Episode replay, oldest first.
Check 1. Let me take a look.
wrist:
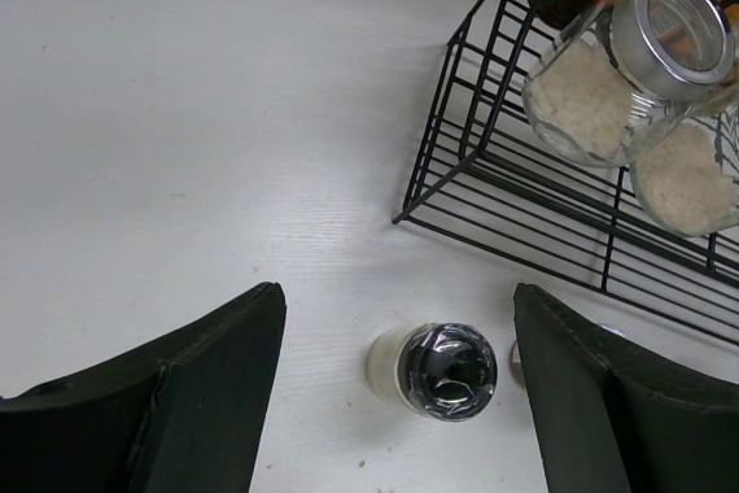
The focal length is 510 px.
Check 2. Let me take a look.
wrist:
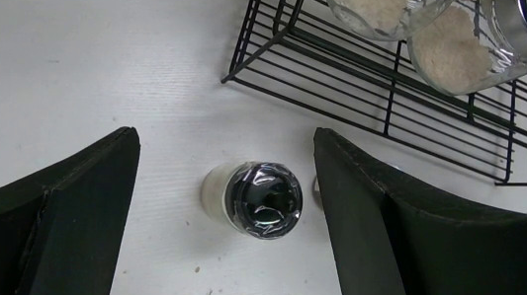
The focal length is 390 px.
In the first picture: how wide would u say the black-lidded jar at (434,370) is 0.058 m.
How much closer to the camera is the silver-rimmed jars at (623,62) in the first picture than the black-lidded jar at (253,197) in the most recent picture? 0.047 m.
